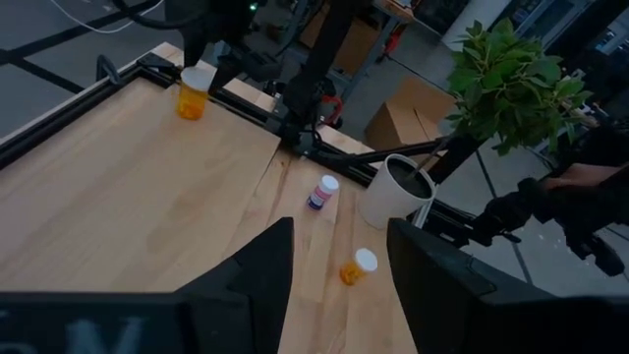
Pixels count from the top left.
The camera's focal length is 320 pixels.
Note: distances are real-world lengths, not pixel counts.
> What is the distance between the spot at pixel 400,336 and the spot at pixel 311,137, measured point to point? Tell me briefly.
Approximately 18.8 in.
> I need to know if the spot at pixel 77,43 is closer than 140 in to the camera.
Yes
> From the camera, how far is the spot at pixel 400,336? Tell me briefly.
Close to 22.6 in.
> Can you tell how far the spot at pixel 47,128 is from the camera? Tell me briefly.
Close to 19.8 in.
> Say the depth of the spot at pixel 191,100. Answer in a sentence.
I'd estimate 17.8 in.
